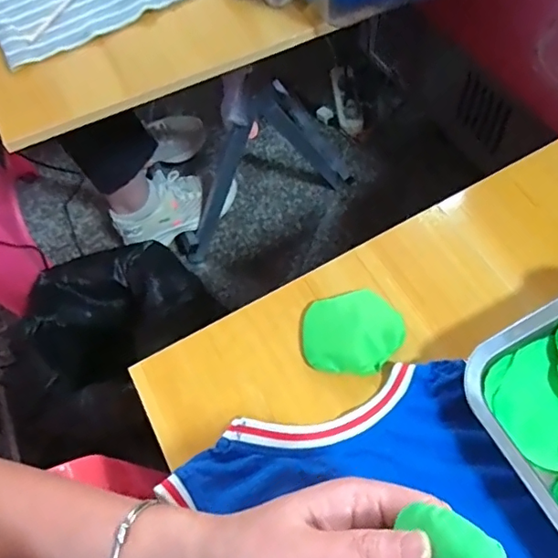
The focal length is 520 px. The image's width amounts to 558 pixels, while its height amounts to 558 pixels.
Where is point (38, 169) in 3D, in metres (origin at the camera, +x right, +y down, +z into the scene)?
(-0.513, -0.235, 1.133)

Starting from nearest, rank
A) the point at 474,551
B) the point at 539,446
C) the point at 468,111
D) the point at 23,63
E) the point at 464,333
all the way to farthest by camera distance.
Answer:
1. the point at 474,551
2. the point at 539,446
3. the point at 464,333
4. the point at 23,63
5. the point at 468,111

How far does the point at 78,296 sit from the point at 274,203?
46.3 centimetres

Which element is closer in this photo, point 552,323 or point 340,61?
point 552,323

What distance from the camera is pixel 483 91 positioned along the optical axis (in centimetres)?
101.2

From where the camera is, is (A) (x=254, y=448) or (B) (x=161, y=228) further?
(B) (x=161, y=228)

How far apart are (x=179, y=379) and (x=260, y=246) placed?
0.694 metres

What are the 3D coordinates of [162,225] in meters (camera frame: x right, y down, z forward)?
(-0.216, -0.100, 0.973)

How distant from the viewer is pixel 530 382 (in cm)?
36.7

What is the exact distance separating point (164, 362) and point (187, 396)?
0.109ft

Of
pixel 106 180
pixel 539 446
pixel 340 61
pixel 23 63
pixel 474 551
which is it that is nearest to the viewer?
pixel 474 551

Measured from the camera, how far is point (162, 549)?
256 mm

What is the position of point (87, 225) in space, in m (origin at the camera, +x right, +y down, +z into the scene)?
(-0.408, -0.115, 1.126)

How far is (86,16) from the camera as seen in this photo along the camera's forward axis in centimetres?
58.4

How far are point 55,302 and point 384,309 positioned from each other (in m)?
0.576

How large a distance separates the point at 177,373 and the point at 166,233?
1.988 feet

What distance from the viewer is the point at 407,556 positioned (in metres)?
0.203

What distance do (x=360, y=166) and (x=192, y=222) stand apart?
1.432 feet

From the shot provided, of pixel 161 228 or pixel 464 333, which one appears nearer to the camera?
pixel 464 333

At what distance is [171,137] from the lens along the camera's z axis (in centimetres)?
104.4

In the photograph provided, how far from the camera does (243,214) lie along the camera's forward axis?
109.5 centimetres

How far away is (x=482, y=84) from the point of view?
1001 millimetres

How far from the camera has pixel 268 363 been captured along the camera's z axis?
0.417 meters
